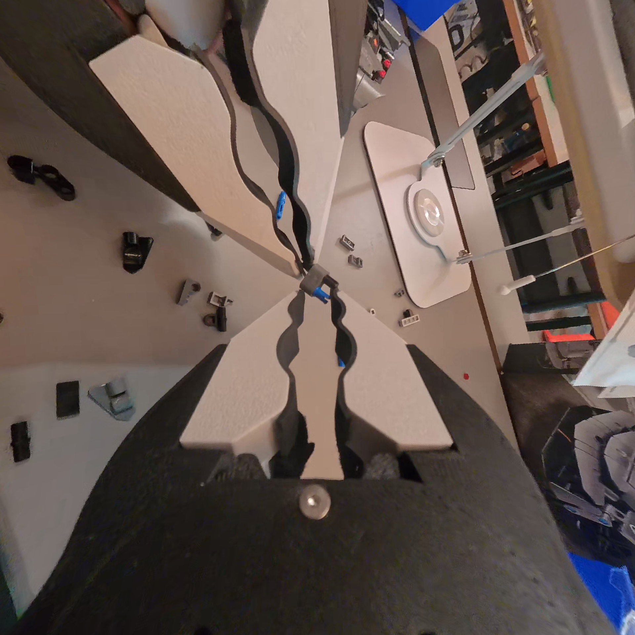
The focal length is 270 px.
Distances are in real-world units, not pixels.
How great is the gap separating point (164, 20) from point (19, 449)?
0.557ft

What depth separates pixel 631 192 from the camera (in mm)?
182

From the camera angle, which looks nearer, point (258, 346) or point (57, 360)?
point (258, 346)

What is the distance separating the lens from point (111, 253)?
14.9cm

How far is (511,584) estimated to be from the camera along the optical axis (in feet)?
0.132

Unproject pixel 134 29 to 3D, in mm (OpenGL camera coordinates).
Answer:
(-49, 78, -72)

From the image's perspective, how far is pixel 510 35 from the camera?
1.522 metres

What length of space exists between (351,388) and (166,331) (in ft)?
0.426

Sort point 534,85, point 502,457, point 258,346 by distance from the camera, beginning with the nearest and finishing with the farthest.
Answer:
point 502,457 < point 258,346 < point 534,85

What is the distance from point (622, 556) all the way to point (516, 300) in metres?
0.383

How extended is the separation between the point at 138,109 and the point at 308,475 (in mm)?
219

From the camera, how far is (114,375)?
14.2 centimetres

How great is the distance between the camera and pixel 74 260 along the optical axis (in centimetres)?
13.9

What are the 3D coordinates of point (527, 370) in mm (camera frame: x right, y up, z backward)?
(313, -79, -398)

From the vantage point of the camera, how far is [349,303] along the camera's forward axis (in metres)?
0.117

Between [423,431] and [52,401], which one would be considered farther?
[52,401]

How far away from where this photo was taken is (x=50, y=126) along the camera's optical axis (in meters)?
0.141

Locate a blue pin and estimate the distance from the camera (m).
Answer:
(319, 292), 0.138 m
